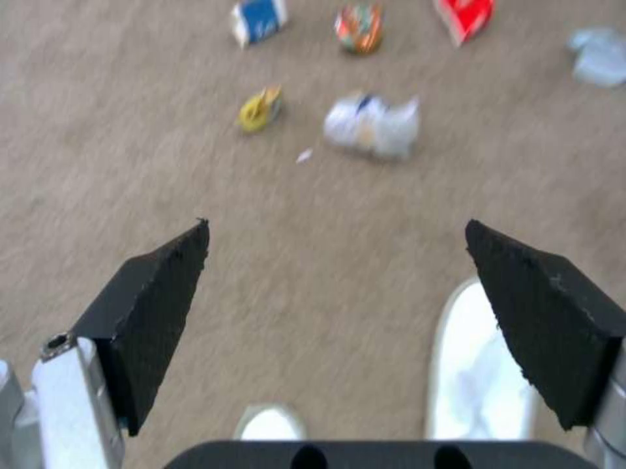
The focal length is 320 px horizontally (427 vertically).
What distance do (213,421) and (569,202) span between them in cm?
50.7

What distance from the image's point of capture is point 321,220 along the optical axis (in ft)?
1.483

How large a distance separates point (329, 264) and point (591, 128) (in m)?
0.444

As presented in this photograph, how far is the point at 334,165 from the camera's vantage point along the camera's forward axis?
49.8 centimetres

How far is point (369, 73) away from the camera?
1.967 feet

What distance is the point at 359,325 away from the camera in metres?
0.376

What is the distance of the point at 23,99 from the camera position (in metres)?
0.682

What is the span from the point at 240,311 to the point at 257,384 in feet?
0.247

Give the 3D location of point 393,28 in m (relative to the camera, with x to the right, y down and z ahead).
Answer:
(0.175, -0.328, 0.661)

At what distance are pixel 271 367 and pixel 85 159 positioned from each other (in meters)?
0.471

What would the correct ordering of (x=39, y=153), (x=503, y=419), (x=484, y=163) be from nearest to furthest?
(x=503, y=419), (x=484, y=163), (x=39, y=153)

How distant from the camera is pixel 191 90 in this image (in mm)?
633

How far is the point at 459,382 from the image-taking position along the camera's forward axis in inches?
12.27

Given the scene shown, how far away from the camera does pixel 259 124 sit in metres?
0.547

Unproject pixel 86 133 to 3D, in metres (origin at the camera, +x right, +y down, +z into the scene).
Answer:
(-0.435, -0.145, 0.603)

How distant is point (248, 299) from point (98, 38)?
72.4 cm

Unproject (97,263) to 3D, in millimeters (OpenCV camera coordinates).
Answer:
(-314, 33, 458)

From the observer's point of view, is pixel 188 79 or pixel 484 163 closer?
pixel 484 163

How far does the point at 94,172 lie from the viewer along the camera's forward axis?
1.805 feet

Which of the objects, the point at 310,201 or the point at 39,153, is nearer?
the point at 310,201

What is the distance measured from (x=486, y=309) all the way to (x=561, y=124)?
1.047 feet

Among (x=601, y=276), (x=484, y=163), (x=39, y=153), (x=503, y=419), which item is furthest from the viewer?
(x=39, y=153)

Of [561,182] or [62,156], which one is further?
[62,156]
